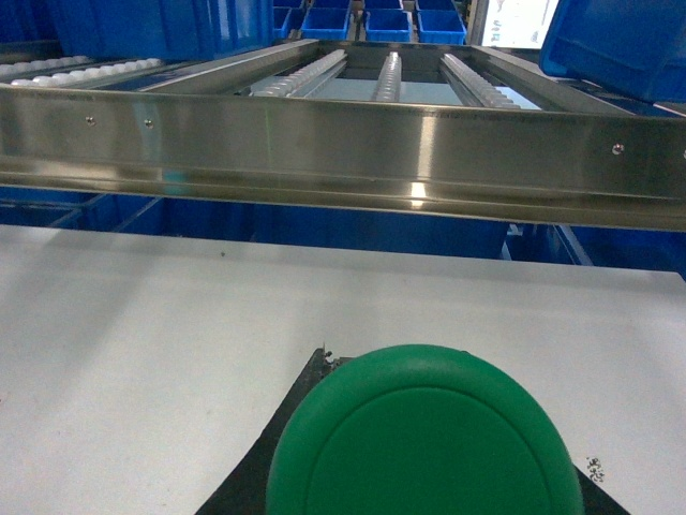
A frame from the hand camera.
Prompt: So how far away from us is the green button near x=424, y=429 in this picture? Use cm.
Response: About 6.3 centimetres.

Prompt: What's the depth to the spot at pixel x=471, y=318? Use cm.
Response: About 42.1 centimetres.

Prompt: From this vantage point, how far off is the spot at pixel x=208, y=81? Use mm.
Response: About 549 millimetres.

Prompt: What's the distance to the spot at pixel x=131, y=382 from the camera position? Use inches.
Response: About 14.1 inches.

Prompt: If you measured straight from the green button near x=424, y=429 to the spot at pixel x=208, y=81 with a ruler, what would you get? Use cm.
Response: About 58.6 centimetres.

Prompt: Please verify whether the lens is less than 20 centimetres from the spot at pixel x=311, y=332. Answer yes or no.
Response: No.

